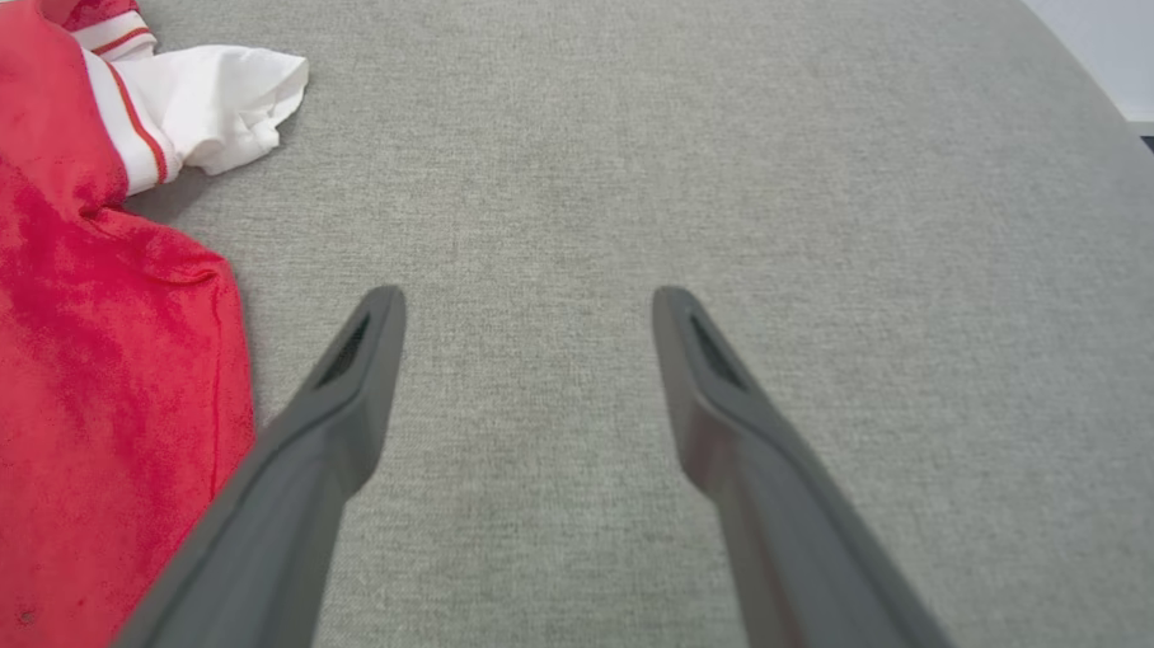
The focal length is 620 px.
the white sleeve at (214, 93) - width (meters) = 0.062
